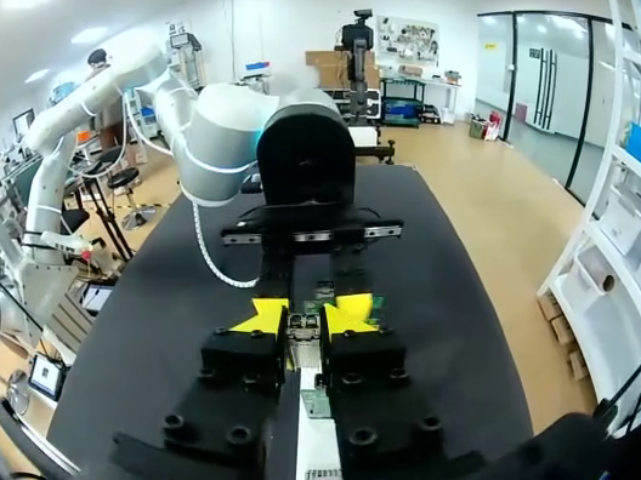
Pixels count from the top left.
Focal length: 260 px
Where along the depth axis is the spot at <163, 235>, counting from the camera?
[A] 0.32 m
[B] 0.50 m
B
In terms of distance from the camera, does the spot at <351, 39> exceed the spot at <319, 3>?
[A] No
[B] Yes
A
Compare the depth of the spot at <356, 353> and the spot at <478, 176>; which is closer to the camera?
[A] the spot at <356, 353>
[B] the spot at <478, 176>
A
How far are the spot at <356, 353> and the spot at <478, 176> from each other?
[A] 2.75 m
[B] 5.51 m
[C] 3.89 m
A
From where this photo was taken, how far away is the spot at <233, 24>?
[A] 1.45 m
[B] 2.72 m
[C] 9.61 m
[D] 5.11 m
B
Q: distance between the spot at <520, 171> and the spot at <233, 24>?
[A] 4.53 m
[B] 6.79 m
A
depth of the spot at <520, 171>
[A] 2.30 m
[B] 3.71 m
A
